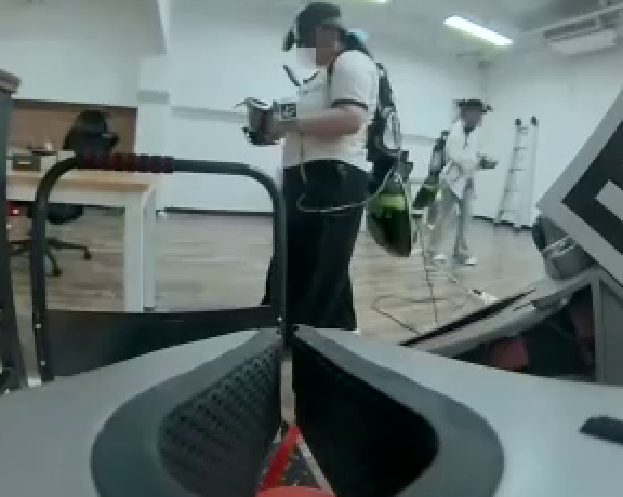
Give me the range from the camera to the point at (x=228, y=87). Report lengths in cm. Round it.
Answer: The depth is 391 cm.
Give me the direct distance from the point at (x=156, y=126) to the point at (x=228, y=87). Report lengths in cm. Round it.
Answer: ~110 cm
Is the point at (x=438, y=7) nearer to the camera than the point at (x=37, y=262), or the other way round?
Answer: The point at (x=37, y=262) is the nearer one.
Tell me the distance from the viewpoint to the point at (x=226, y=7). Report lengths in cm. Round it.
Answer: The depth is 352 cm.
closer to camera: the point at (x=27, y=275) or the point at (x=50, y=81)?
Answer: Going with the point at (x=27, y=275).
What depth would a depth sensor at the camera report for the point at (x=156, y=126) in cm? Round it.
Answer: The camera is 365 cm from the point at (x=156, y=126).
